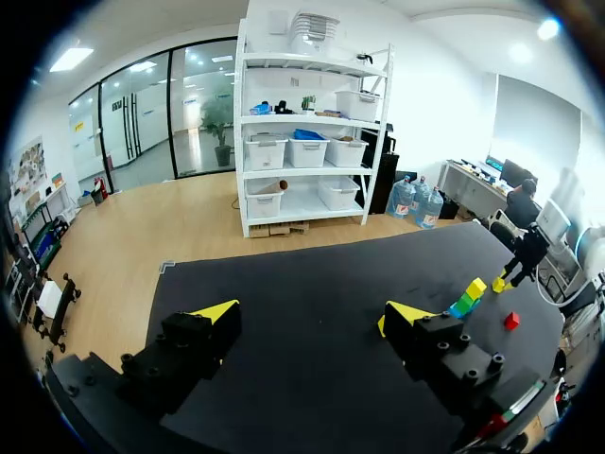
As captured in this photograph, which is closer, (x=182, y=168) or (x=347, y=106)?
(x=347, y=106)

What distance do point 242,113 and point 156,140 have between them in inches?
76.52

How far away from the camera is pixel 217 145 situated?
2.568 m

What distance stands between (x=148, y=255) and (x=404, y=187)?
101.21 inches

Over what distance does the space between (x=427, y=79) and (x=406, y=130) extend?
32.26 inches

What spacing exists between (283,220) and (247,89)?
1216mm

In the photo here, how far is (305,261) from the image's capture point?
1.426 ft

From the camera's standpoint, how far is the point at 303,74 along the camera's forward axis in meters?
1.368

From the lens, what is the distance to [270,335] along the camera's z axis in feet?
0.937

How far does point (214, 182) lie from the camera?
2.536 m

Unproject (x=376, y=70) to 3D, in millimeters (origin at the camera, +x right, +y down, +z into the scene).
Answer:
(502, -1238, 1101)

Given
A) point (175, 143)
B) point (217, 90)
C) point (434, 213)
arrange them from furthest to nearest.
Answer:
point (175, 143) > point (217, 90) > point (434, 213)

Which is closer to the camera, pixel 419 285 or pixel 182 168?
pixel 419 285

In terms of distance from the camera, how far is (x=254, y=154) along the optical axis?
128.4 centimetres

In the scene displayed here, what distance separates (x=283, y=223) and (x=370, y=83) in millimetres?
1670

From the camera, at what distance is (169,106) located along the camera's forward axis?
1890 mm

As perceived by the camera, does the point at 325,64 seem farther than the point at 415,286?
Yes

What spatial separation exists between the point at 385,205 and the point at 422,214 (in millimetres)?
438

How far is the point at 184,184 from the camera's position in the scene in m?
2.443

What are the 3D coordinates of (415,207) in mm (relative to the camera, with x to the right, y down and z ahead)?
(1171, -266, 2023)

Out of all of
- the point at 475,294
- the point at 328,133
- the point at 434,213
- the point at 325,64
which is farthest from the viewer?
the point at 434,213

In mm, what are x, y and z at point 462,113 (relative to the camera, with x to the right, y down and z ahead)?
(2230, -1744, 1902)

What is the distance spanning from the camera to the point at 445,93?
1.717m
